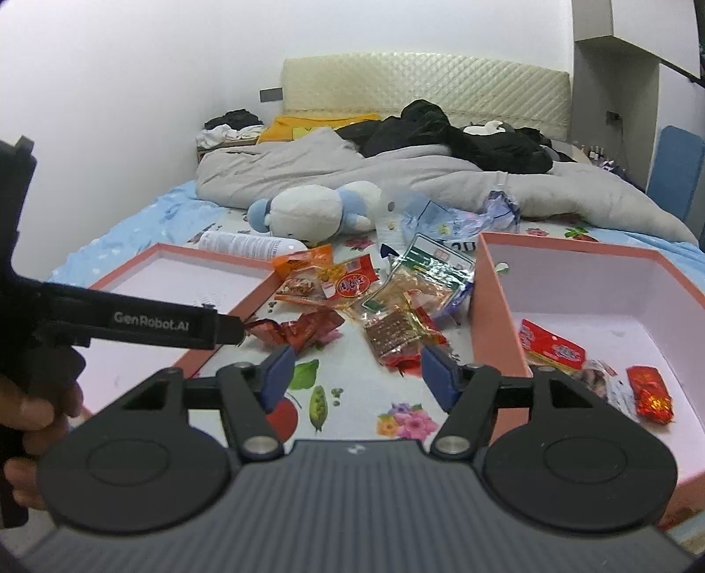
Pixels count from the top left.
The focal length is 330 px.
In this photo, of pixel (619,283) and pixel (251,234), the one closer to the camera is pixel (619,283).
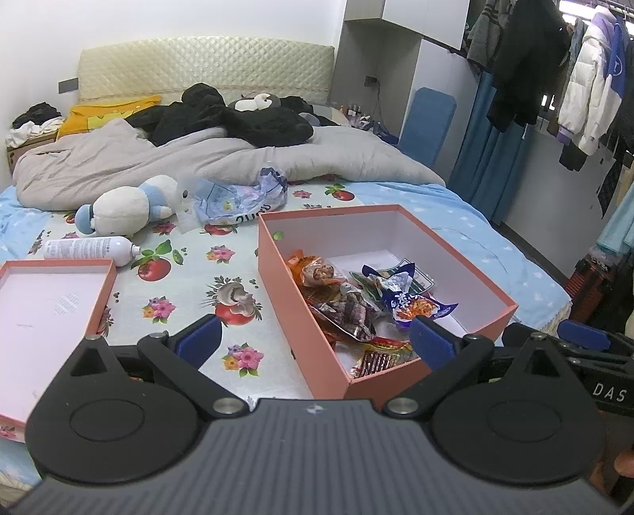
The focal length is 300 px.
In this photo, of pixel (566,254) and pixel (409,266), the one closer to the camera is pixel (409,266).
